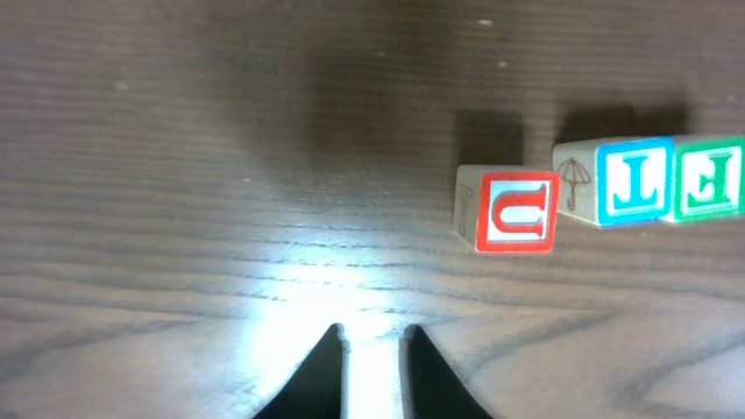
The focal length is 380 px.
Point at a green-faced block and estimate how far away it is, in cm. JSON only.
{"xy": [710, 178], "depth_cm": 13.8}
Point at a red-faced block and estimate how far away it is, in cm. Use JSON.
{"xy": [505, 193], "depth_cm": 13.3}
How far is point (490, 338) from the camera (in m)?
0.18
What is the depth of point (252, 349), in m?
0.17
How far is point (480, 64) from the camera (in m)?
0.15
